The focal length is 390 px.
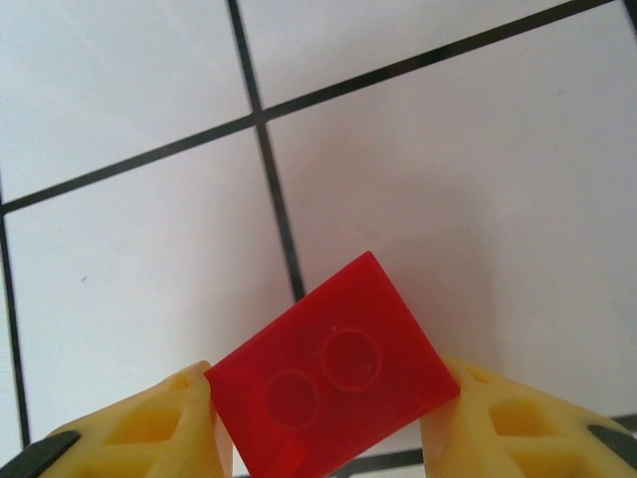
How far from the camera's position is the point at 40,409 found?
125 mm

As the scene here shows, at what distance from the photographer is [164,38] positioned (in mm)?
127

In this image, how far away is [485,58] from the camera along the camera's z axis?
10.3 cm

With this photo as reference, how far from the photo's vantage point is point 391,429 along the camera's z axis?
2.70 inches

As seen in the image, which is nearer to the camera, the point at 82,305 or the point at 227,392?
the point at 227,392

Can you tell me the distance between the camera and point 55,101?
13.5cm

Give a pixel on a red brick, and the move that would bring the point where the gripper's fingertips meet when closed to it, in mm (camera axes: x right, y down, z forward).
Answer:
[333,383], offset (1, -10, -24)

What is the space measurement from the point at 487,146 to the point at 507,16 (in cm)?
3.6

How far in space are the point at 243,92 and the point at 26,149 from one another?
82 millimetres

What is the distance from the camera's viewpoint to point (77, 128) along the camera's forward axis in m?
0.131

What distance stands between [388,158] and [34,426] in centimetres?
13.8

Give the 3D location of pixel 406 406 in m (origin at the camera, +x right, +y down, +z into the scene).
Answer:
(0.016, 0.030, 0.072)

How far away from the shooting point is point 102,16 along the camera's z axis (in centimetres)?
13.3

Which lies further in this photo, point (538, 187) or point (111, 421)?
point (538, 187)

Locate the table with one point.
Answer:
(119,100)

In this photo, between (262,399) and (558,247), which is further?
(558,247)

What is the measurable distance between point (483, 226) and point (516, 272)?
0.014 metres

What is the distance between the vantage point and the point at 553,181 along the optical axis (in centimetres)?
9.7

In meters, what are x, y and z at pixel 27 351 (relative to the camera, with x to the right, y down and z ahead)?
(-0.096, 0.035, 0.128)
